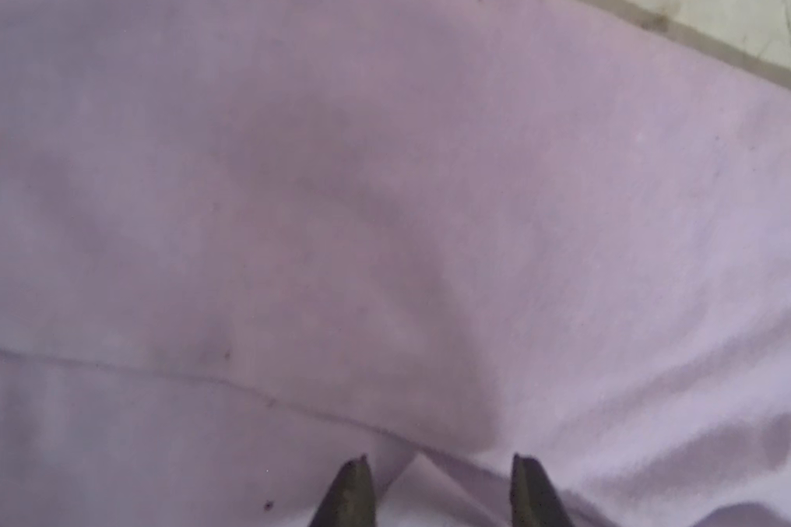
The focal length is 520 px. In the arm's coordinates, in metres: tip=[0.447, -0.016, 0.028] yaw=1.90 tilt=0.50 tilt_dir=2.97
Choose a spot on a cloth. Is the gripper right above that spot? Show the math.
Cloth: at (194, 195)
Going straight down, the gripper lands at: (426, 462)
Error right in the picture: about -0.042 m
Error up in the picture: about 0.051 m
Picture right, in the arm's axes = (cos(yaw), sin(yaw)) = (cos(1.90), sin(1.90)) = (-0.323, 0.946)
Picture up, in the arm's axes = (-sin(yaw), cos(yaw)) = (-0.946, -0.323)
Move = error right * picture right + error up * picture up = -0.042 * (-0.323, 0.946) + 0.051 * (-0.946, -0.323) = (-0.035, -0.056) m
New position = tip + move = (0.447, -0.016) + (-0.035, -0.056) = (0.412, -0.072) m
Length of the move = sqrt((-0.035)^2 + (-0.056)^2) = 0.066 m
Lined up (within 0.02 m)? 0.066 >= 0.02, so no
